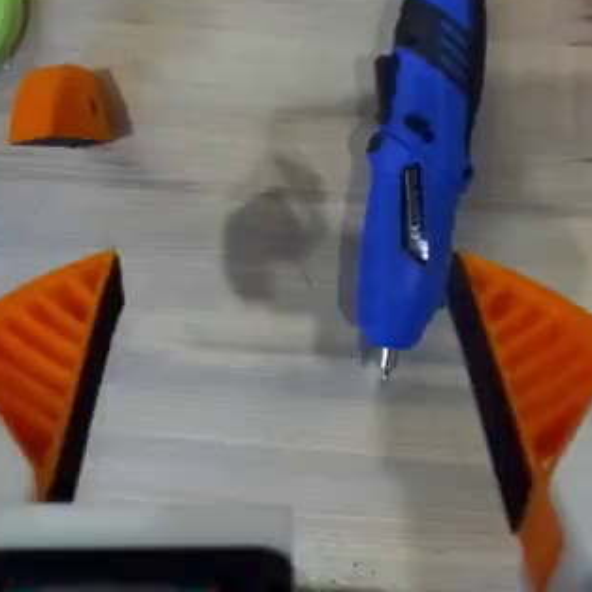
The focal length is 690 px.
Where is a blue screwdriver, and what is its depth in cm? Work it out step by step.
Position in the image: (432, 66)
Edges: (369, 158), (470, 167)
Span in pixels = √((470 − 369)² + (167 − 158)²) = 101 px
Real span ≈ 5.1 cm
Distance from the camera = focal length × real span ÷ span in pixels = 690 × 5.1 ÷ 101 = 34.8 cm
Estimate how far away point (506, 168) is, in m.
0.38
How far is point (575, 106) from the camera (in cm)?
37.1
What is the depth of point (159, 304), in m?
0.40
